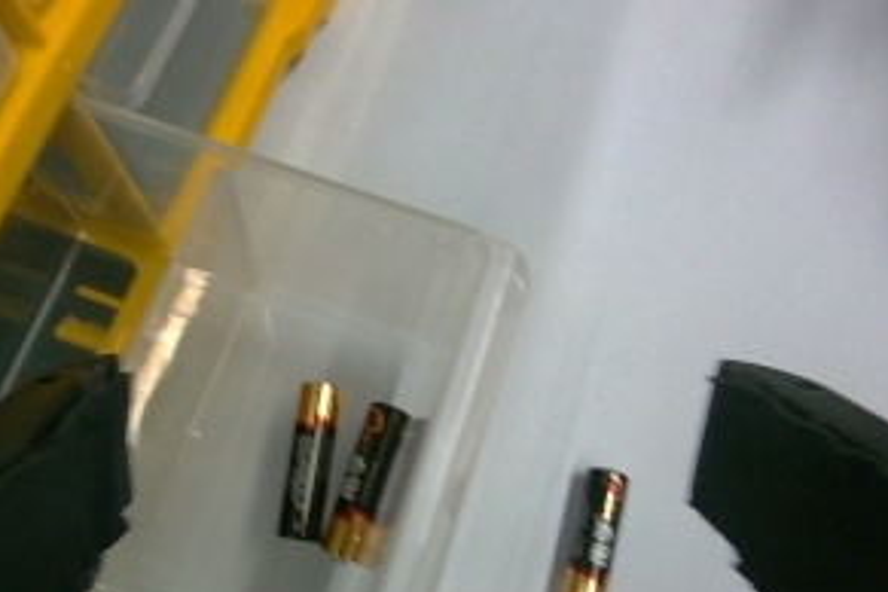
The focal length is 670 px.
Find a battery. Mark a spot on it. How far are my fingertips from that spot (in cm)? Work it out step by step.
Where the fingertips would meet: at (407, 410), depth ≈ 11.4 cm
Battery: at (315, 404), depth ≈ 20.9 cm
Forward = object depth − fingertip depth = 20.9 − 11.4 = 9.5 cm
Right of the fingertips ≈ -2.1 cm
Down from the fingertips ≈ 0.4 cm
Distance = √(forward² + right² + down²) = √(9.5² + (-2.1)² + 0.4²) = 9.7 cm
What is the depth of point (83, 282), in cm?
23.3
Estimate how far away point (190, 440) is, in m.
0.241
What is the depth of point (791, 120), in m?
0.275
